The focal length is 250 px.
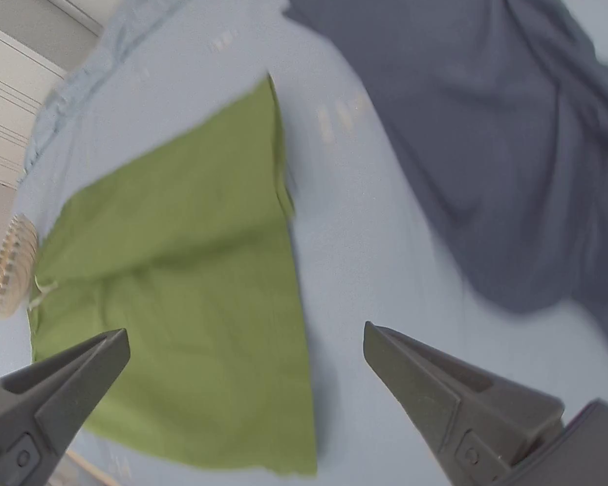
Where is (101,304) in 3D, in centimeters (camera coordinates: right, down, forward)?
(-23.3, 8.2, 23.6)

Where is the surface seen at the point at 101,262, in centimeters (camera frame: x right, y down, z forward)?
(-20.3, 2.6, 20.6)

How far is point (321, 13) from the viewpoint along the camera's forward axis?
21.6cm

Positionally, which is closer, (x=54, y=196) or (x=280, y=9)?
(x=280, y=9)

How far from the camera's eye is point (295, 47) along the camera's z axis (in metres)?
0.231

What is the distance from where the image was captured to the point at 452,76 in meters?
0.154

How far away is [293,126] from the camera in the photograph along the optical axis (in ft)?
0.690

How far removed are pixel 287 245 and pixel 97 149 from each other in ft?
1.543

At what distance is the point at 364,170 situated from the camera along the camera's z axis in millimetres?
182

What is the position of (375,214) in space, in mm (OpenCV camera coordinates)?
(49, -19, 174)

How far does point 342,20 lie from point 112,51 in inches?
26.65

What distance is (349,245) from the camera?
176 millimetres

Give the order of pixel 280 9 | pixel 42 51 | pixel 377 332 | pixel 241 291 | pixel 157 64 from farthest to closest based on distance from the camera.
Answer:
1. pixel 42 51
2. pixel 157 64
3. pixel 280 9
4. pixel 241 291
5. pixel 377 332

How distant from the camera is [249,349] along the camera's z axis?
17.4 cm

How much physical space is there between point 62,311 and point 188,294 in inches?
10.25

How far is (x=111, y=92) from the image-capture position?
0.417m

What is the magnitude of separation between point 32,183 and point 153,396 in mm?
1055

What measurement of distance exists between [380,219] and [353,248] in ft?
0.086

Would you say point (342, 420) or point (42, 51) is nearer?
point (342, 420)

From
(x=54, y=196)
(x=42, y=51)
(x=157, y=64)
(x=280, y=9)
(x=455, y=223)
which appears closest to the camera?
(x=455, y=223)

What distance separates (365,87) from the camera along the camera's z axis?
18.5 cm

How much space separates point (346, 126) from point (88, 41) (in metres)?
1.845
